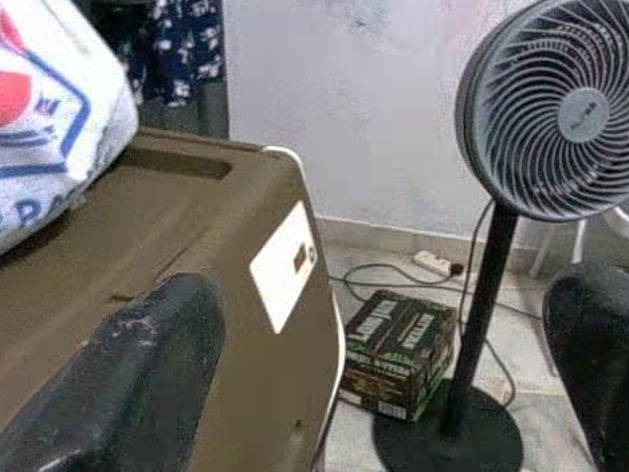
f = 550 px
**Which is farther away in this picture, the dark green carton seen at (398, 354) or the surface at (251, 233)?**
the dark green carton seen at (398, 354)

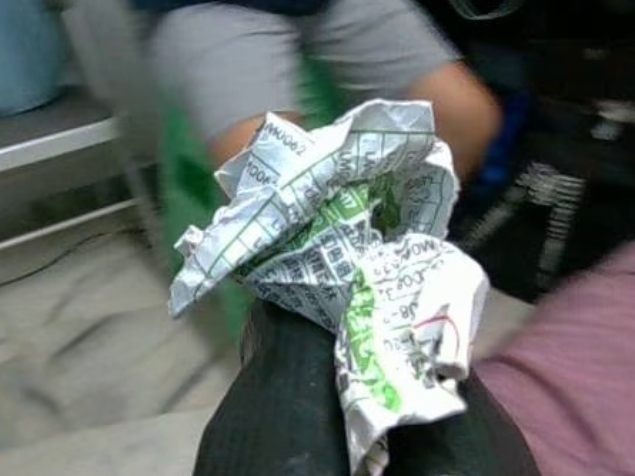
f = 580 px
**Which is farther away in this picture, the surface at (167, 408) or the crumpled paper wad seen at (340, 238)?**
the surface at (167, 408)

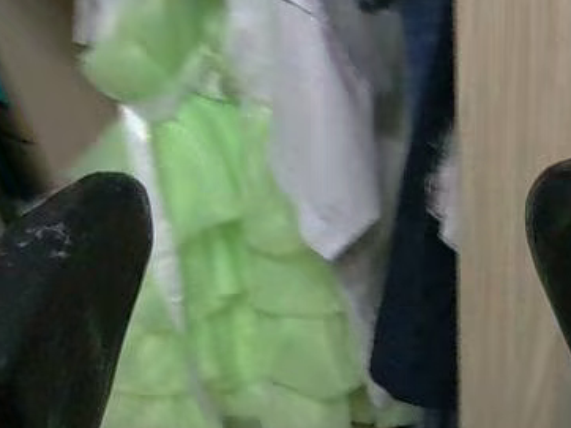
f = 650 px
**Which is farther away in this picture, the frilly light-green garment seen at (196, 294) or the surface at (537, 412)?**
the frilly light-green garment seen at (196, 294)

